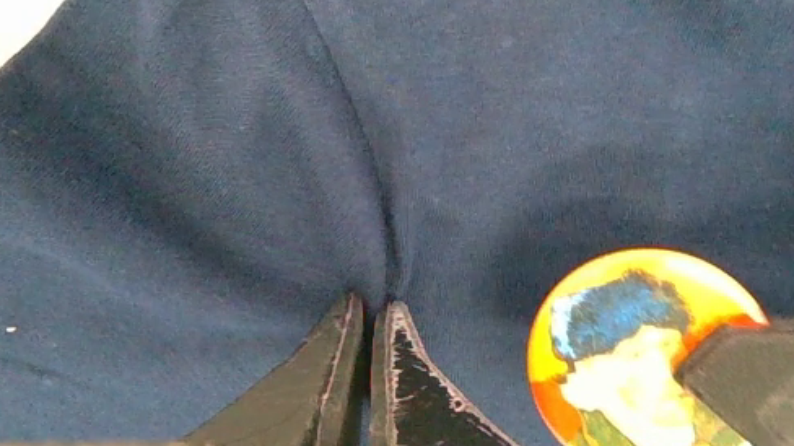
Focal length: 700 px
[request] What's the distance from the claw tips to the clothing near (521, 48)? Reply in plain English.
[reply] That's about 6.2cm.
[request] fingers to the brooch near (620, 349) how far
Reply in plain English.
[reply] roughly 5.1cm
